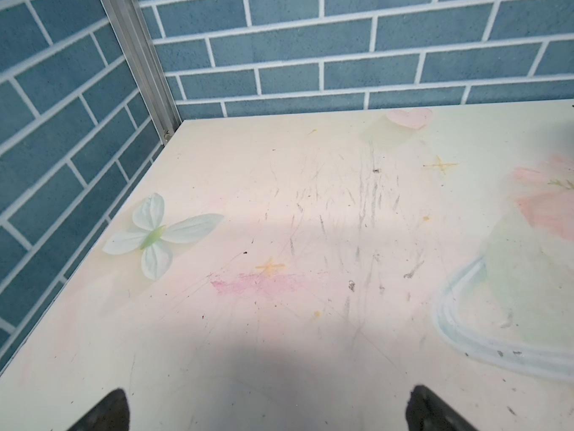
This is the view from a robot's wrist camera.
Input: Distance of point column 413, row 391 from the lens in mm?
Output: Looks like 90 mm.
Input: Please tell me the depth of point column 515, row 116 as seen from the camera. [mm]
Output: The depth is 340 mm.
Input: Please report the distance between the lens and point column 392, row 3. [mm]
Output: Around 350 mm.
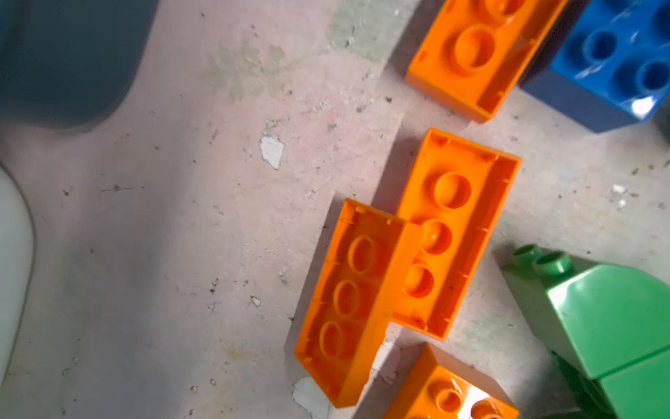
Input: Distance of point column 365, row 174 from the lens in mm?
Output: Looks like 134 mm.
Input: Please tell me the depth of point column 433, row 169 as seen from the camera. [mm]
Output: The depth is 125 mm.
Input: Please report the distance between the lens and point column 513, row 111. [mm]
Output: Around 130 mm.
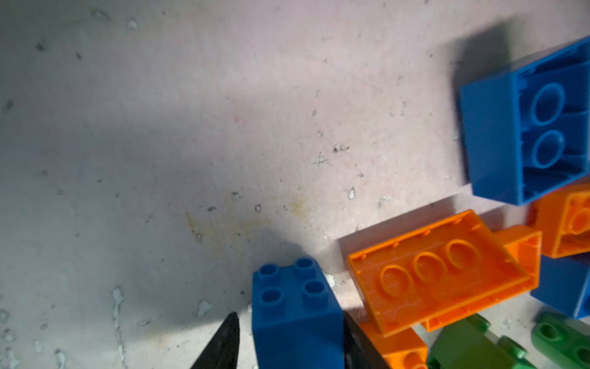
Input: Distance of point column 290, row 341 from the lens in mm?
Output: Looks like 71 mm.
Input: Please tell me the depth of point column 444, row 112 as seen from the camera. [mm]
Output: The depth is 93 mm.
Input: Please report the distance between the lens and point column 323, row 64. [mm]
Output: Around 80 mm.
